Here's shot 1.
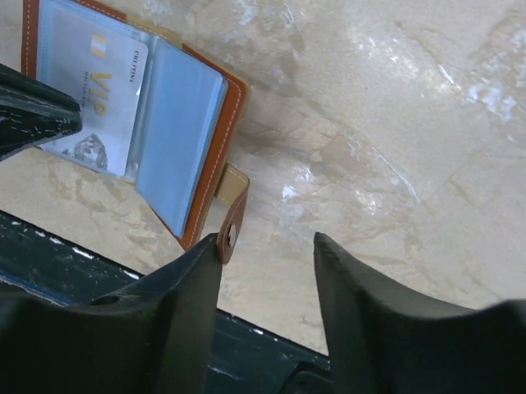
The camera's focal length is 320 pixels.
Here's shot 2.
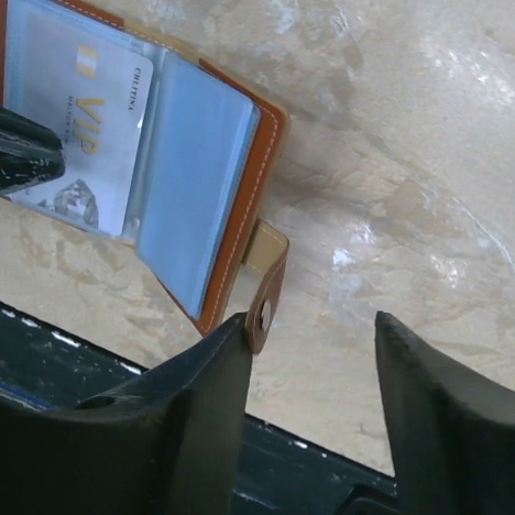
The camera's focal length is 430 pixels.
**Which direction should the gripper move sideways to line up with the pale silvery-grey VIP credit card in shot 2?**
left

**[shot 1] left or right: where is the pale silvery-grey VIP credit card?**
left

